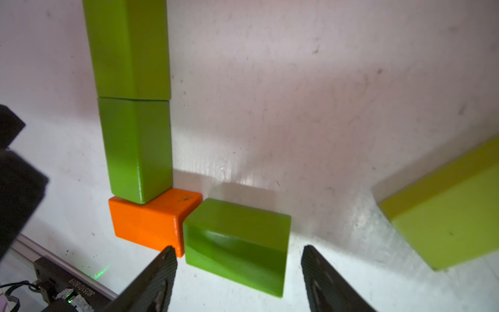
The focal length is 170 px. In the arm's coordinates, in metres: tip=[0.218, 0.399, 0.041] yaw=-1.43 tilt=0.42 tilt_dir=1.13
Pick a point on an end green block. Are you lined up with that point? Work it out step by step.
End green block: at (237, 230)
Going straight down, the gripper lands at: (243, 254)
Gap right in the picture ≈ -0.006 m
Gap up in the picture ≈ 0.009 m
Picture right, in the arm's axes = (cos(yaw), sin(yaw)) = (cos(-1.43), sin(-1.43)) = (0.140, -0.990)
Picture up, in the arm's axes = (-sin(yaw), cos(yaw)) = (0.990, 0.140)
Move = gap right × picture right + gap up × picture up = -0.006 × (0.140, -0.990) + 0.009 × (0.990, 0.140) = (0.008, 0.007) m
Goal = tip + move = (0.218, 0.399) + (0.008, 0.007) = (0.226, 0.406) m
Distance to move = √(0.008² + 0.007²) = 0.011 m
Lined up (within 0.02 m)? 0.011 < 0.02, so yes
